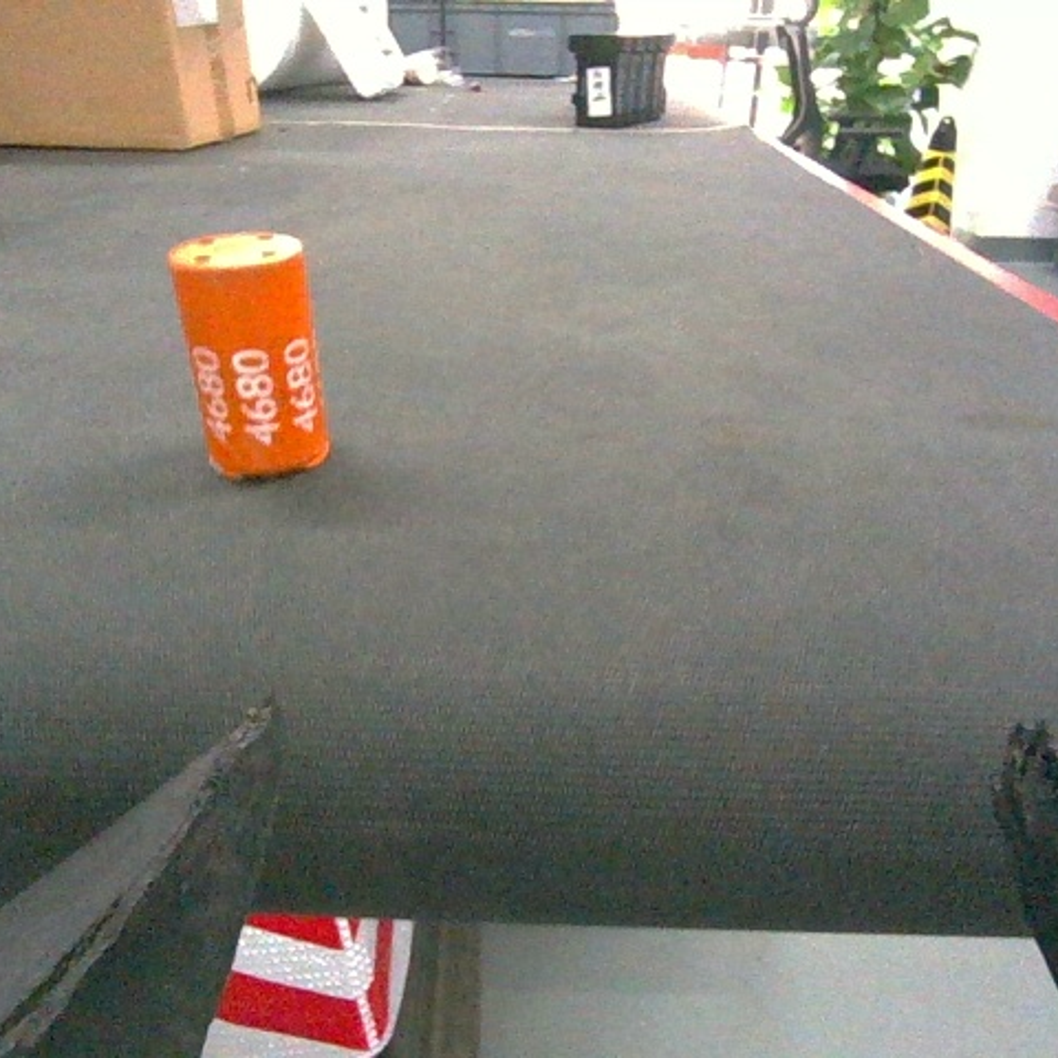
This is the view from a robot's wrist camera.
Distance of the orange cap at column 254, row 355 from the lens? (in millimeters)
300 mm.
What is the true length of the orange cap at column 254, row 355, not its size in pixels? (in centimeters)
8.4 cm.
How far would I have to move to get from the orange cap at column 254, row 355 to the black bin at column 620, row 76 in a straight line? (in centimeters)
128.4 cm.
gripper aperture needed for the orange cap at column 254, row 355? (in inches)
1.7 in.
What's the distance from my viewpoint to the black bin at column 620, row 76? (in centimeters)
137.0 cm.
